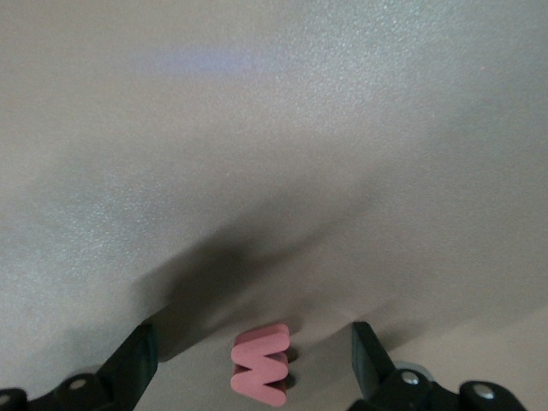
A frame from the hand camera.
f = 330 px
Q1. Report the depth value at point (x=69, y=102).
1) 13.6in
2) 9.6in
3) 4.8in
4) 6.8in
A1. 3) 4.8in

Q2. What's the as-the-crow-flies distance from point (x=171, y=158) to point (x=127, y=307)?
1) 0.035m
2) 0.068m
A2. 2) 0.068m

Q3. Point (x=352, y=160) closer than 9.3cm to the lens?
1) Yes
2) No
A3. 2) No

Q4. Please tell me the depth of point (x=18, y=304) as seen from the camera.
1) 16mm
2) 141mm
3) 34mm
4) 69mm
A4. 2) 141mm

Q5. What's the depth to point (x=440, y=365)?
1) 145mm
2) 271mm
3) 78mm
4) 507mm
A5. 1) 145mm

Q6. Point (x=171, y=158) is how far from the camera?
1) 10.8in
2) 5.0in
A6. 2) 5.0in

